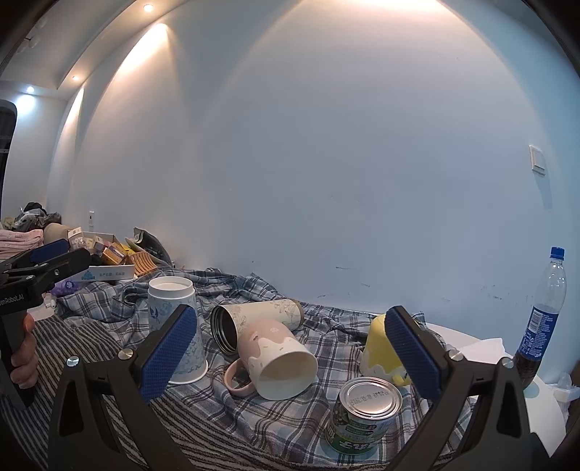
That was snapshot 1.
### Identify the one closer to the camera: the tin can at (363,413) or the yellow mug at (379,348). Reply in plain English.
Of the tin can at (363,413) and the yellow mug at (379,348), nearest the camera position is the tin can.

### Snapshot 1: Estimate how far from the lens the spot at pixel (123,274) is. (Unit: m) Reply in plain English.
The depth at the spot at pixel (123,274) is 0.438 metres.

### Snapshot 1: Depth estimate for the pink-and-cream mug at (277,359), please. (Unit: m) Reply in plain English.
In camera coordinates, the pink-and-cream mug at (277,359) has a depth of 0.221 metres.

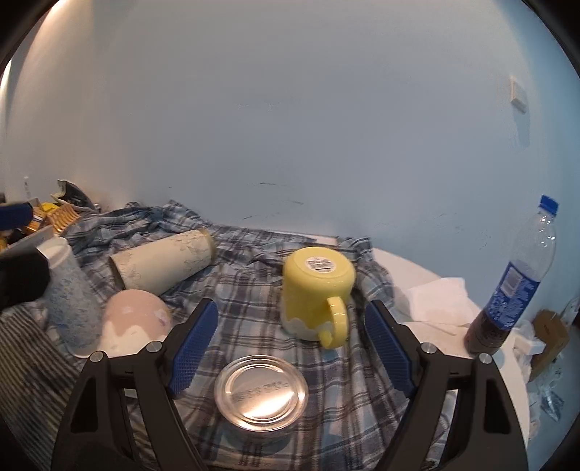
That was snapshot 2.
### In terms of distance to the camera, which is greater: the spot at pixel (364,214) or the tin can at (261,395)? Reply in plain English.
Between the spot at pixel (364,214) and the tin can at (261,395), the more distant from the lens is the spot at pixel (364,214).

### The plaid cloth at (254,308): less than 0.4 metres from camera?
yes

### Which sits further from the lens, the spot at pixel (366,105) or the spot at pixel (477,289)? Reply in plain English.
Of the spot at pixel (477,289) and the spot at pixel (366,105), the one farther from the camera is the spot at pixel (477,289).

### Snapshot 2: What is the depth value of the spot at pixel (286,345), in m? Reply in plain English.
The depth at the spot at pixel (286,345) is 0.241 metres.

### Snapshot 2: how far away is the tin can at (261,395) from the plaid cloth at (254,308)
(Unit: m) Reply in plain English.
As the crow flies, the plaid cloth at (254,308) to the tin can at (261,395) is 0.172 metres.

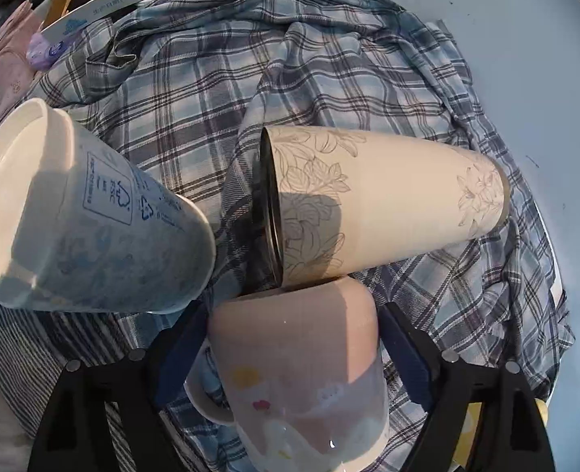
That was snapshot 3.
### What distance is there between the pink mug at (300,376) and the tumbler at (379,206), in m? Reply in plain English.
The estimated distance from the tumbler at (379,206) to the pink mug at (300,376) is 0.077 metres.

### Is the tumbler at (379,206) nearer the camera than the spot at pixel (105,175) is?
no

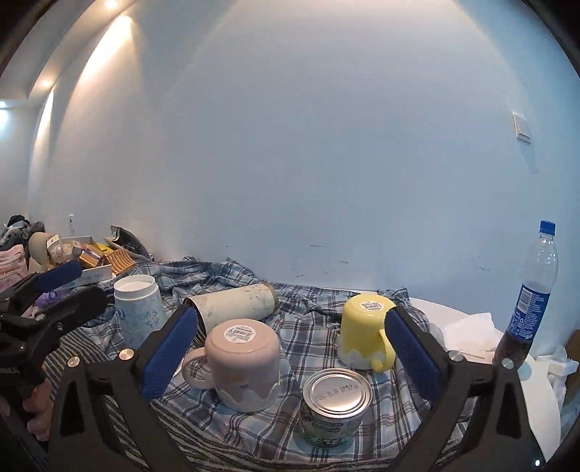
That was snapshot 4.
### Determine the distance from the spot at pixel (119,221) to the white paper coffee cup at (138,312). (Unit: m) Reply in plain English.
The estimated distance from the white paper coffee cup at (138,312) to the spot at pixel (119,221) is 0.753 metres.

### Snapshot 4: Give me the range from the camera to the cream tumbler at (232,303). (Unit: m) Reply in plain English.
Relative to the camera, the cream tumbler at (232,303) sits at a depth of 0.343 metres.

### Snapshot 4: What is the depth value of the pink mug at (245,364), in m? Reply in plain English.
The pink mug at (245,364) sits 0.185 metres from the camera.

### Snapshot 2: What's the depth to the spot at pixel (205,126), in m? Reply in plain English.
The camera's distance to the spot at pixel (205,126) comes out to 0.427 metres.

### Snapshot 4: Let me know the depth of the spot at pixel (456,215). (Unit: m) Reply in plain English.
Seen from the camera, the spot at pixel (456,215) lies at a depth of 0.467 metres.

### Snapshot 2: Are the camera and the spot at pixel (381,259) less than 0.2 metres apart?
no

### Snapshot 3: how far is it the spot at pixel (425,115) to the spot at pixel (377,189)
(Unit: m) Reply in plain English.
The actual distance between the spot at pixel (425,115) and the spot at pixel (377,189) is close to 0.178 metres.

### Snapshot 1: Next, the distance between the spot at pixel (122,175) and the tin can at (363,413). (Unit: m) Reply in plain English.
Measured point to point, the spot at pixel (122,175) and the tin can at (363,413) are 1.212 metres apart.

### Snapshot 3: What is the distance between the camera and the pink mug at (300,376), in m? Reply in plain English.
Seen from the camera, the pink mug at (300,376) lies at a depth of 0.087 metres.

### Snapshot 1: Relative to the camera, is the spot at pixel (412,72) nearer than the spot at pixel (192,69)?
yes

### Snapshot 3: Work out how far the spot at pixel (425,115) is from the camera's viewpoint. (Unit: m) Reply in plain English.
Judging by eye, the spot at pixel (425,115) is 0.202 metres from the camera.

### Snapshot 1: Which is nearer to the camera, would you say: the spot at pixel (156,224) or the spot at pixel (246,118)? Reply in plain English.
Of the spot at pixel (156,224) and the spot at pixel (246,118), nearest the camera position is the spot at pixel (246,118).

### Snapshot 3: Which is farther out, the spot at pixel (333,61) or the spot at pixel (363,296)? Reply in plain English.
Of the pair the spot at pixel (333,61) and the spot at pixel (363,296), the one farther out is the spot at pixel (333,61).

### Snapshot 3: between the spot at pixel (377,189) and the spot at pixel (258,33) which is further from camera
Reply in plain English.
Of the pair the spot at pixel (377,189) and the spot at pixel (258,33), the one farther out is the spot at pixel (258,33).

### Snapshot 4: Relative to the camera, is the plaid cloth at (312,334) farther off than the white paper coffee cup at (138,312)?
yes

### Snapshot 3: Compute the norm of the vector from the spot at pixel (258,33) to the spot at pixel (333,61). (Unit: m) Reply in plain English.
The spot at pixel (258,33) and the spot at pixel (333,61) are 0.091 metres apart.

